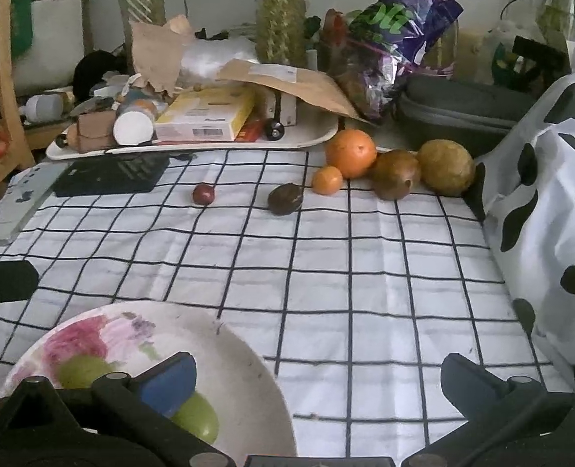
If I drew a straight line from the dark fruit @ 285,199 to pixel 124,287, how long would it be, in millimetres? ~160 mm
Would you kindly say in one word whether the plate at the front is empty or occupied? Occupied
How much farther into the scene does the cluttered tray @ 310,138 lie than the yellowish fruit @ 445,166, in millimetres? ~110 mm
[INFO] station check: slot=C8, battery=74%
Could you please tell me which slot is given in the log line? Slot C8
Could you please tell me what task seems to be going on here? Sorting fruit onto a plate
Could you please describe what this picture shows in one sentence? A gripper is over a table with a white, dark-lined grid cloth, where several round fruits sit in front of a cluttered tray and a plate holds green fruits.
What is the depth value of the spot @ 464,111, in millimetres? ~353 mm
